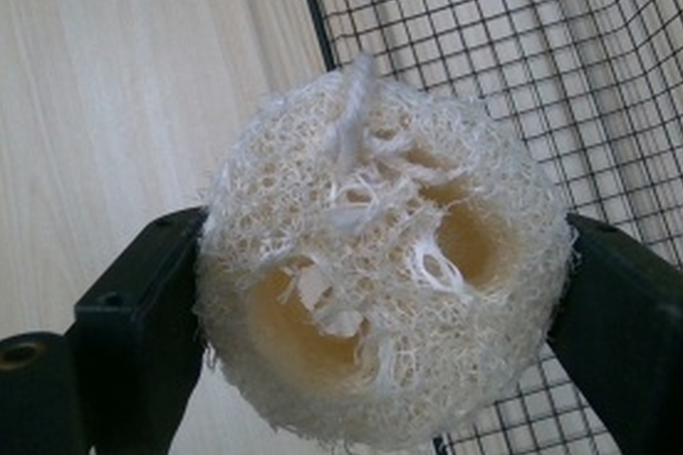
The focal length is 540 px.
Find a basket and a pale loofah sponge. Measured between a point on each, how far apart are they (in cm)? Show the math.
Basket: at (558, 11), depth ≈ 27.0 cm
Pale loofah sponge: at (387, 243), depth ≈ 7.1 cm
Difference in the image plane ≈ 15.0 cm
Depth difference = 27.0 − 7.1 = 19.9 cm
Total distance = √(difference in the image plane² + depth difference²) = √(15.0² + 19.9²) = 24.9 cm
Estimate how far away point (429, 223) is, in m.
0.072
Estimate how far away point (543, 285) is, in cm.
7.5
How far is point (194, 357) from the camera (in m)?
0.083
